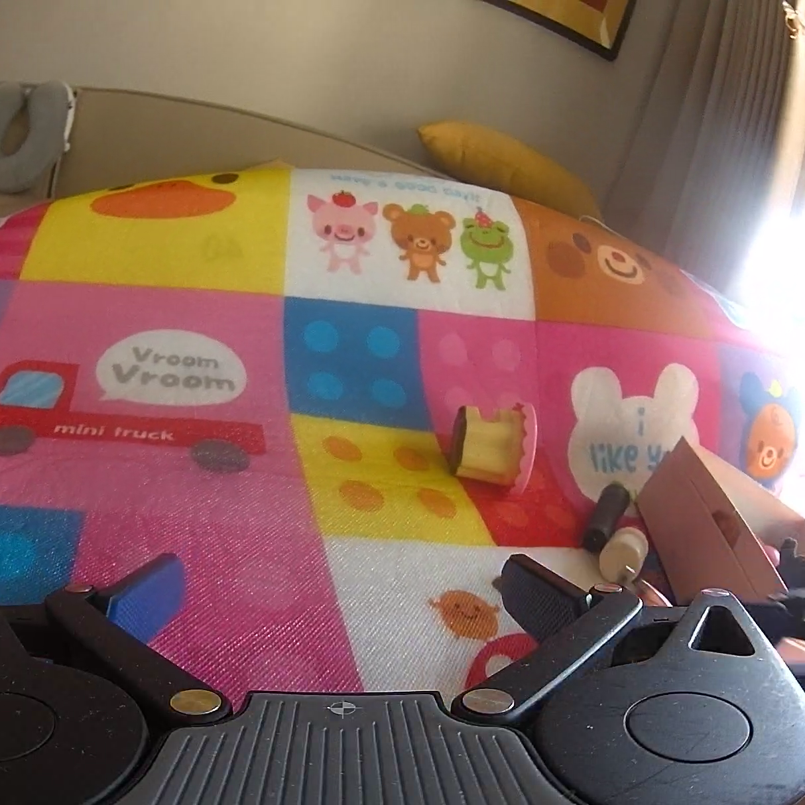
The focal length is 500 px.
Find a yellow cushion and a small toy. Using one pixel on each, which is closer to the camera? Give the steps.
Yellow cushion: pixel (473, 154), depth ≈ 80.0 cm
Small toy: pixel (489, 450), depth ≈ 26.6 cm
Comparison: 26.6 < 80.0
Closer: small toy
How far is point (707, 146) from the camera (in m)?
0.60
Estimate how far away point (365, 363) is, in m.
0.33
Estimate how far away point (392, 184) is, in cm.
36.6
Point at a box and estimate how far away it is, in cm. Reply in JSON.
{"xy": [705, 513], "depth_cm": 26.0}
